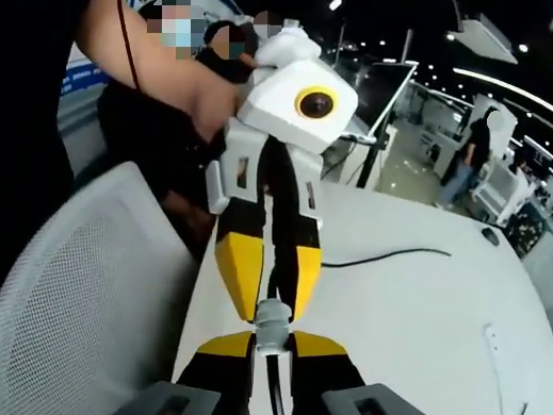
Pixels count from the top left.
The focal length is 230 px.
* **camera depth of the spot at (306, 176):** 171 millimetres
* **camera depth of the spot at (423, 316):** 300 millimetres
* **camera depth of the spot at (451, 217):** 620 millimetres
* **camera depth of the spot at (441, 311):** 309 millimetres
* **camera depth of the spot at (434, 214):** 604 millimetres
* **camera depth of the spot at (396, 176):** 2861 millimetres
